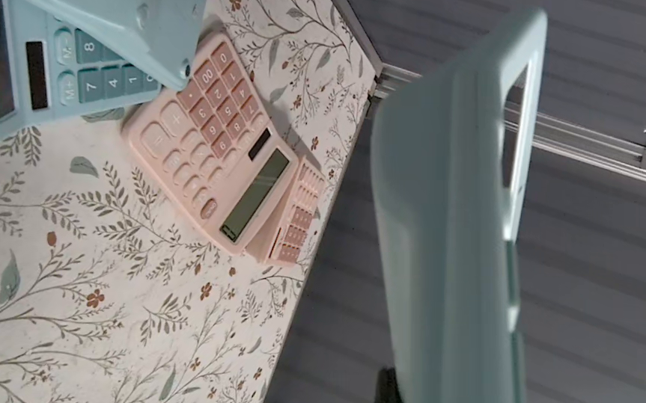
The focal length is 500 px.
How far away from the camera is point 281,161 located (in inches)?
20.44

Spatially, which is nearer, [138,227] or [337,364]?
[138,227]

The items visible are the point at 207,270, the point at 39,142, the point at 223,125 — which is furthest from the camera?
the point at 207,270

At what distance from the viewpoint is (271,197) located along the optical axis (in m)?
0.509

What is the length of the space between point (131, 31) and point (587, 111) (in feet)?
1.755

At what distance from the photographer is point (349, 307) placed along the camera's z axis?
77.4 centimetres

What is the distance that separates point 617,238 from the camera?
642 mm

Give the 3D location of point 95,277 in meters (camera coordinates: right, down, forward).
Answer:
(-0.159, 0.054, 0.415)

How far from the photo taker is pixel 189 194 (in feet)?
1.453

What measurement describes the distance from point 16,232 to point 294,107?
29.3 cm

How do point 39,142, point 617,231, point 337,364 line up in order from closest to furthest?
point 39,142
point 617,231
point 337,364

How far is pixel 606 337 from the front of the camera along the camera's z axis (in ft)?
2.046

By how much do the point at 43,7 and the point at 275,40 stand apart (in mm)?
254

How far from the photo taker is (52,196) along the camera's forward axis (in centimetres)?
36.9

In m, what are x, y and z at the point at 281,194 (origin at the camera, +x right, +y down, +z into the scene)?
(-0.035, -0.004, 0.515)

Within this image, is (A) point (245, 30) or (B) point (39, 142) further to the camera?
(A) point (245, 30)

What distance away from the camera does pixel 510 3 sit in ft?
1.588

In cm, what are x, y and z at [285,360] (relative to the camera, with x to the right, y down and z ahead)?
(-5.2, 23.2, 79.8)

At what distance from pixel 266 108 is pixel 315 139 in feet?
0.365

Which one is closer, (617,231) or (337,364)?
(617,231)

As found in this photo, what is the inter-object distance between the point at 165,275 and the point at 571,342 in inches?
20.42

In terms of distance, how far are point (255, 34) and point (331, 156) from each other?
0.221 metres

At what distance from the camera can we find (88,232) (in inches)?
15.74
